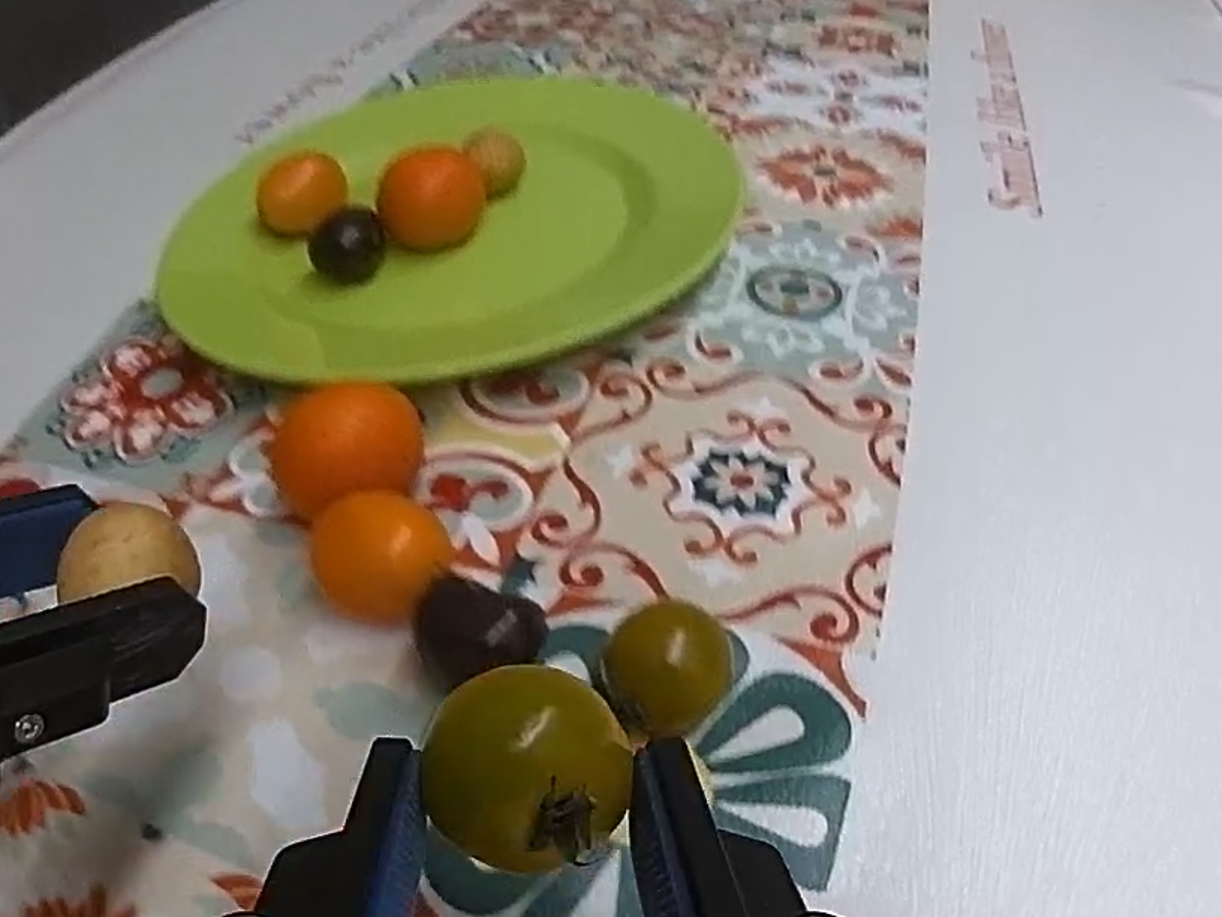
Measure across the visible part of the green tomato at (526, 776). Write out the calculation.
Real size ≈ 2.7 cm
Opposite edges: (526, 666), (526, 872)
Size in pixels = 872 − 666 = 206 px
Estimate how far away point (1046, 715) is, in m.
0.182
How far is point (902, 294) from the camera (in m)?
0.287
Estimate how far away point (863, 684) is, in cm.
19.5
